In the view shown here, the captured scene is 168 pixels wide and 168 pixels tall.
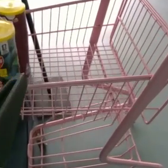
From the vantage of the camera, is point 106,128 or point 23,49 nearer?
point 23,49

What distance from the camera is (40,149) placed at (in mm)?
1003

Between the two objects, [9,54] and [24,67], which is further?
[24,67]

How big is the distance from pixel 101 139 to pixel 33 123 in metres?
0.39

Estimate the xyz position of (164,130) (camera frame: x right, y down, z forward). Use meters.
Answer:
(0.479, 0.278, 1.144)

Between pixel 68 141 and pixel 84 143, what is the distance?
0.09 metres

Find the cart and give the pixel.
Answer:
(91, 86)

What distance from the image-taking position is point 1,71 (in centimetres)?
38.8

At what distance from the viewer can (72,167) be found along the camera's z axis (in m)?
0.95

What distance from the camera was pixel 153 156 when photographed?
3.439 ft

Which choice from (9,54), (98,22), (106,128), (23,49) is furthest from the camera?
(106,128)

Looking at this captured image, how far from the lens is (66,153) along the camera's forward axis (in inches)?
39.76

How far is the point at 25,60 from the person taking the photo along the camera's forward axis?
516 millimetres

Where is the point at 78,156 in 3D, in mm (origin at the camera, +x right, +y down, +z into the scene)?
(-29, 382, 1002)

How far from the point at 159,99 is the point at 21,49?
3.409 feet

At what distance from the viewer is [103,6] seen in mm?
648

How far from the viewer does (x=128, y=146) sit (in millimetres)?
1044

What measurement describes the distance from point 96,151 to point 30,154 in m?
0.34
